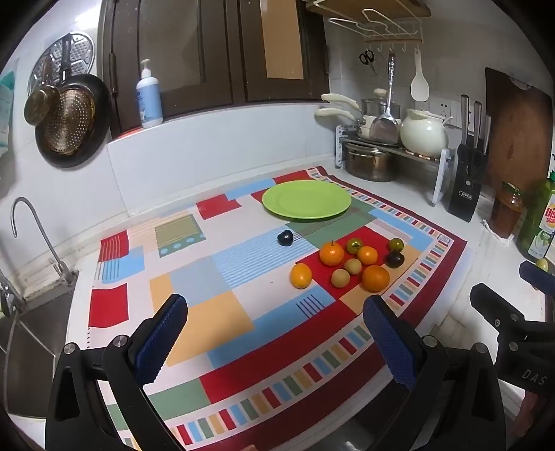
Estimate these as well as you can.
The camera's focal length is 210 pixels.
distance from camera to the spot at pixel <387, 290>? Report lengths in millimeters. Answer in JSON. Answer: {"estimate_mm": 281}
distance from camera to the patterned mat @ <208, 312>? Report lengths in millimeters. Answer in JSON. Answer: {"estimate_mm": 277}
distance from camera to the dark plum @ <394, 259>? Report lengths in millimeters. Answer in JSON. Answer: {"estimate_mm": 308}
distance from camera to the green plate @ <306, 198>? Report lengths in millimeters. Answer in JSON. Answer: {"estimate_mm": 540}
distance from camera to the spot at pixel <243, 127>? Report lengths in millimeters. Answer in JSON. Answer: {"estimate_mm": 535}
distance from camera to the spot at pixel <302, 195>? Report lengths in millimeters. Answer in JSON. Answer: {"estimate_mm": 558}
